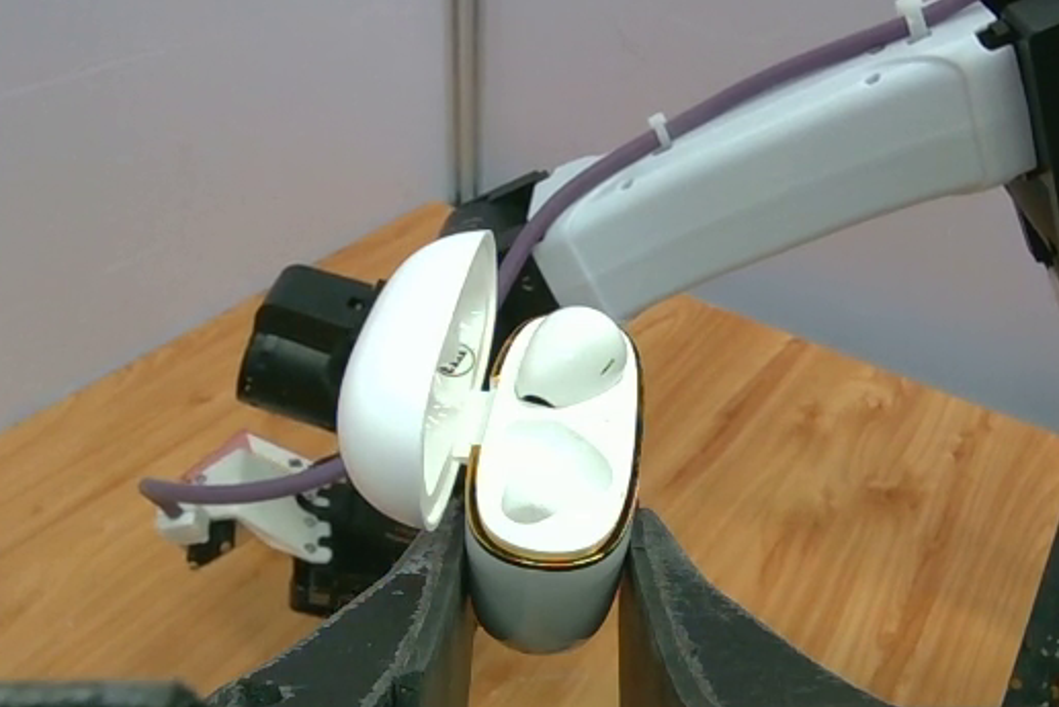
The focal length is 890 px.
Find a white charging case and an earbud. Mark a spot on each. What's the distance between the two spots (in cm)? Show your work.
White charging case: pixel (437, 419), depth ≈ 11.3 cm
Earbud: pixel (576, 353), depth ≈ 13.0 cm
Offset across the image ≈ 2.0 cm
Depth offset = 13.0 - 11.3 = 1.7 cm
Distance = √(offset across the image² + depth offset²) = √(2.0² + 1.7²) = 2.6 cm
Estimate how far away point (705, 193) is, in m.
0.33
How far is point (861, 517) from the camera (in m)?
0.66
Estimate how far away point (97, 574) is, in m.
0.58
